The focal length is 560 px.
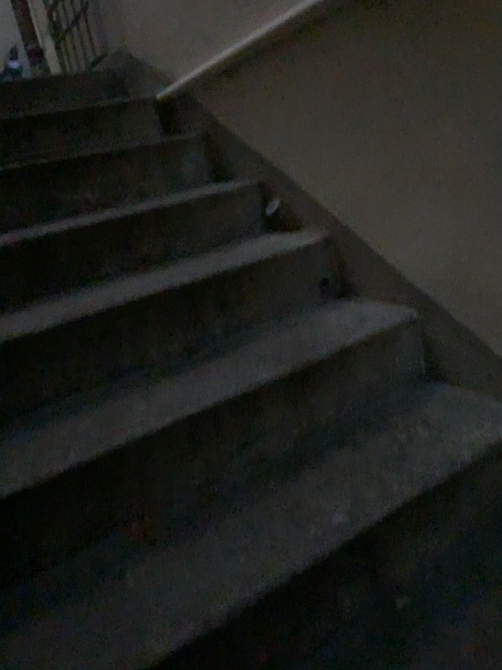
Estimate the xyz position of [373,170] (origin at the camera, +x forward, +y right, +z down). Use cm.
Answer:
(141, 31, -40)

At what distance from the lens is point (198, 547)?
999 mm

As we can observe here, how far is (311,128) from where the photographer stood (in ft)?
5.16

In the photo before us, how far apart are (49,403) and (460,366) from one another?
38.1 inches

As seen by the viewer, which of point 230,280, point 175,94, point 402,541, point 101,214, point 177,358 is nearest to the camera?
point 402,541

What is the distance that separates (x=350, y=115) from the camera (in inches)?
55.8

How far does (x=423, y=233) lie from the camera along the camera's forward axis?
1327 millimetres

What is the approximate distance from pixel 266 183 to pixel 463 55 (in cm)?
84

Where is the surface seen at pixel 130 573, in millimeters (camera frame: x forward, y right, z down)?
(957, -204, 419)

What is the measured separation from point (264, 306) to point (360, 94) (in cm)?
59

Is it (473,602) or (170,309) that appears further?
(170,309)

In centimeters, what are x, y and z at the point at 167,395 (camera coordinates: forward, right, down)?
(118, -17, 14)

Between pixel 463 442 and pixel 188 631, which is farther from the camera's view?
pixel 463 442

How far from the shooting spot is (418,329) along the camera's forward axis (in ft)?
4.70

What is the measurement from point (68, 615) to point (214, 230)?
119 centimetres

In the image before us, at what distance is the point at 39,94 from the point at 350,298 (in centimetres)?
157

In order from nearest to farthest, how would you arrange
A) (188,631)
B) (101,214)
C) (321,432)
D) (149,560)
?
(188,631) < (149,560) < (321,432) < (101,214)

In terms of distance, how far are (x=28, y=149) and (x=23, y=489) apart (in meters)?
1.36

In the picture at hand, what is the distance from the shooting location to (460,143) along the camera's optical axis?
1.16m

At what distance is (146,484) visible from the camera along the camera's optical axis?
1106 mm

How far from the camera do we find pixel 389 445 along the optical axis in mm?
1188

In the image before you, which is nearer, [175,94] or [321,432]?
[321,432]

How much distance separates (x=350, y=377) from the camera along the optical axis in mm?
1354
